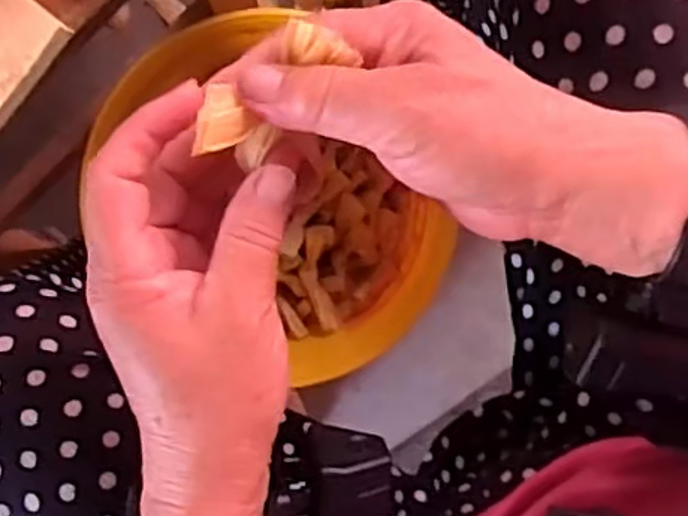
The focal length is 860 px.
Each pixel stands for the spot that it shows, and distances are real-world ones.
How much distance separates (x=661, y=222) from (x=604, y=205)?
0.018 metres

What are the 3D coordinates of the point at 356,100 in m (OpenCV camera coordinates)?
(0.003, -0.050, 0.270)

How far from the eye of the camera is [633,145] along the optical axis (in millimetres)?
276

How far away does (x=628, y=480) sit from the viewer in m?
0.366

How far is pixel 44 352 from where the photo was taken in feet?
1.246

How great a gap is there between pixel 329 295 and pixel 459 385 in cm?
18.0

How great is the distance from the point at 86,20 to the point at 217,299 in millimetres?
194

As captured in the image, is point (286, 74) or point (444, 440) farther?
point (444, 440)

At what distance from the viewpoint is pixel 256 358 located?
28.1cm

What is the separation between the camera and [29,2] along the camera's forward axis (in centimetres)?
38.9

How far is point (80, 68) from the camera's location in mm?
811

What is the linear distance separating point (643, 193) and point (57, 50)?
268mm

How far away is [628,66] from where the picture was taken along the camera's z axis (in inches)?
13.92

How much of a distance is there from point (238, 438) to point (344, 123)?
107mm

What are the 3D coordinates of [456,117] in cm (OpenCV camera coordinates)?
(3.4, -4.4, 26.7)

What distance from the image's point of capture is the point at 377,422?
2.703 ft

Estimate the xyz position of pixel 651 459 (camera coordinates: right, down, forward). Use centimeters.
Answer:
(12.3, 8.1, 36.7)

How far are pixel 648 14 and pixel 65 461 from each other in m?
0.305

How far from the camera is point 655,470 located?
0.365 m
